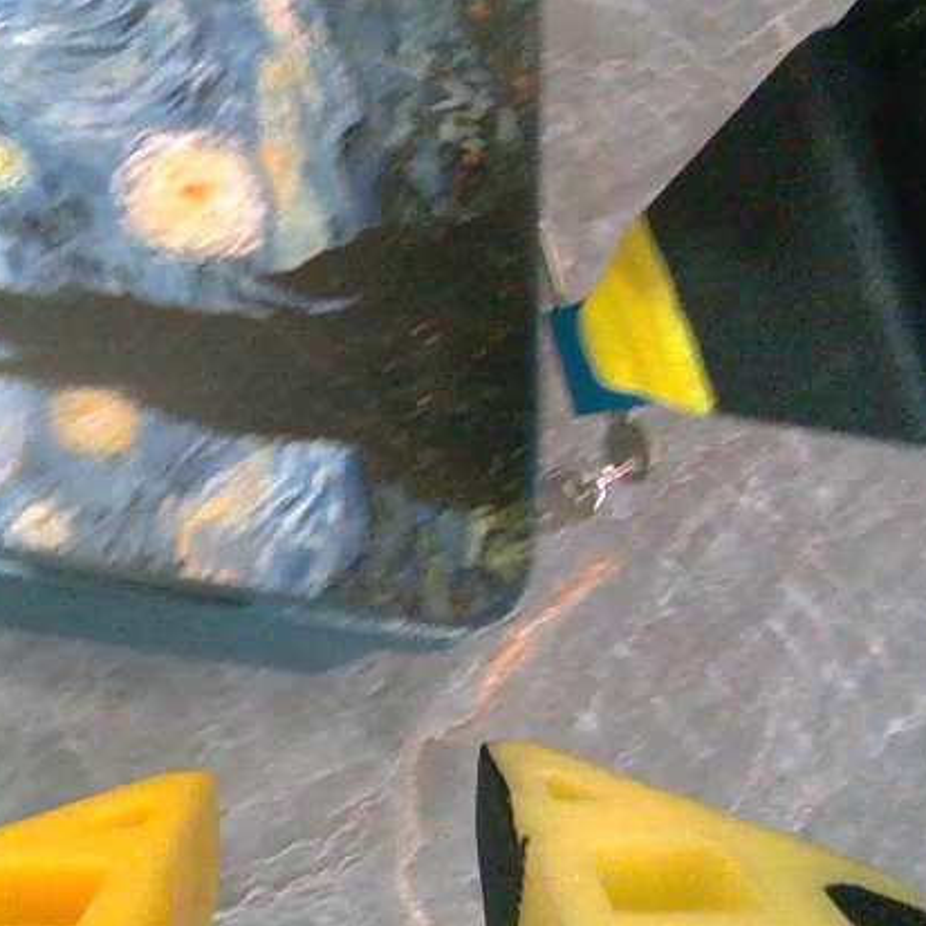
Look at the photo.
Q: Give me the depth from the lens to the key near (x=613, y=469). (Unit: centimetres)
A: 23.8
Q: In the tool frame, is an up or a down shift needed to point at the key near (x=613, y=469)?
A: down
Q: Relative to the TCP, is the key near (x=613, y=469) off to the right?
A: Yep.
